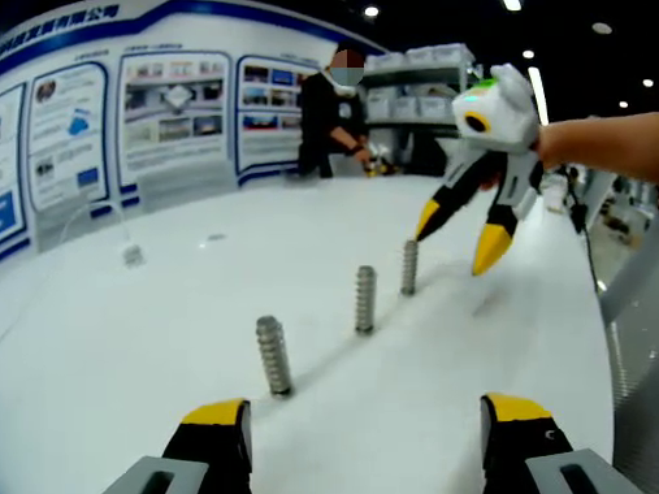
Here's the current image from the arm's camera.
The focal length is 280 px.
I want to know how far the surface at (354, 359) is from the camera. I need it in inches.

7.4

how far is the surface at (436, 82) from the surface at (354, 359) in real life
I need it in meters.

3.016

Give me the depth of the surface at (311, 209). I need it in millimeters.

682

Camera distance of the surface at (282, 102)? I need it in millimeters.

2291

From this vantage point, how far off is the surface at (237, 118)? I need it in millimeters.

2037

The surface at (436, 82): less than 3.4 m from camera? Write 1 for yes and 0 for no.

1

